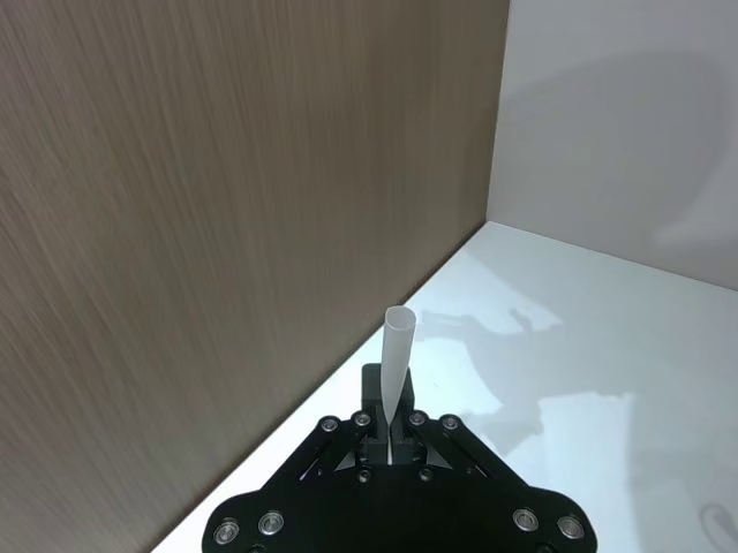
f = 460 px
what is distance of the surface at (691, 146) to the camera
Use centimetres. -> 52.2 cm.
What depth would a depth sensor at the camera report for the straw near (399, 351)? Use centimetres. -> 14.6 cm.
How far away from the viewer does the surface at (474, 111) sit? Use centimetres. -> 57.0 cm.
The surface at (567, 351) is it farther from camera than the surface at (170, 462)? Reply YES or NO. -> YES.
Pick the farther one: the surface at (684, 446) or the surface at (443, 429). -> The surface at (684, 446).
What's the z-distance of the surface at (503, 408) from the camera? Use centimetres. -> 44.2 cm.
